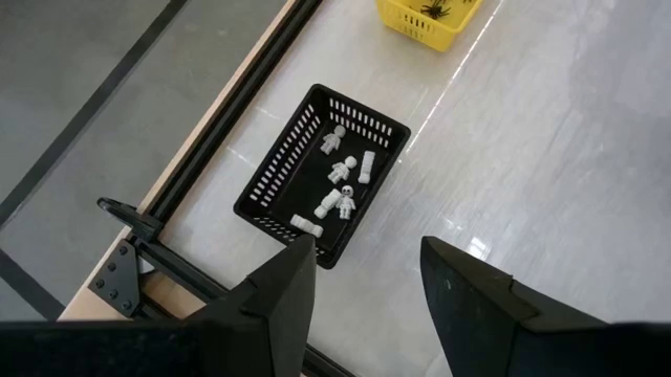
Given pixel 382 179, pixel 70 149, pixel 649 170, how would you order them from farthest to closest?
1. pixel 70 149
2. pixel 649 170
3. pixel 382 179

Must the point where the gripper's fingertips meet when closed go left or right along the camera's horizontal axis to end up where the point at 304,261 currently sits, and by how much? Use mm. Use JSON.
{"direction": "left", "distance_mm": 19}

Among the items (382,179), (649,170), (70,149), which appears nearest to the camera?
(382,179)

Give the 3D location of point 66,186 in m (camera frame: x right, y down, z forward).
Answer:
(-1.115, -0.019, 1.376)

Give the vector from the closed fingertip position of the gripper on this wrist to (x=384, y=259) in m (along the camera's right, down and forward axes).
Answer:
(0.038, 0.051, 0.245)

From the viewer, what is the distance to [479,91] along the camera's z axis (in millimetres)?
386

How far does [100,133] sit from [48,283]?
620 millimetres

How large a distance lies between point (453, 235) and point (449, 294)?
0.285m

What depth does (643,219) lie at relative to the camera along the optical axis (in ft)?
1.107

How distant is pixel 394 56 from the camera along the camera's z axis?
1.338ft

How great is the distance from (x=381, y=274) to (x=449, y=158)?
0.146 m

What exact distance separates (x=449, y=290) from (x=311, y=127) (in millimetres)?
312

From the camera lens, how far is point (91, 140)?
141.7 cm

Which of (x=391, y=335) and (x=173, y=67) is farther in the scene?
(x=173, y=67)

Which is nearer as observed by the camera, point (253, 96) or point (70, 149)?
point (253, 96)

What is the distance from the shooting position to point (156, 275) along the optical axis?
37.2 centimetres

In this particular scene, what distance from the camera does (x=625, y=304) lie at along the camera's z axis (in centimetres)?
32.2

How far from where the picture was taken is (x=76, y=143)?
1.423 metres

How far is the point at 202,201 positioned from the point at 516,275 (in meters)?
0.345

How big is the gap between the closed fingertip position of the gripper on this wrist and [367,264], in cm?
25.3

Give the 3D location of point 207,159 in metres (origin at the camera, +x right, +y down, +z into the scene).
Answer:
(-0.153, -0.037, 0.394)

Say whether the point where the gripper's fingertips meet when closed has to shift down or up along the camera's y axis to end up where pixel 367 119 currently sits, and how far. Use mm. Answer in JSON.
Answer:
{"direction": "up", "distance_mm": 93}

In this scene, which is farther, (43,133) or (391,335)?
(43,133)

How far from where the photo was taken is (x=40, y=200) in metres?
1.376

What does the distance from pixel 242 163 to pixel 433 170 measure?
21.7 cm

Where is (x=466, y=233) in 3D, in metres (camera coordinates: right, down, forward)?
(0.132, 0.043, 0.352)

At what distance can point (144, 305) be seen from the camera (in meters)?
0.349
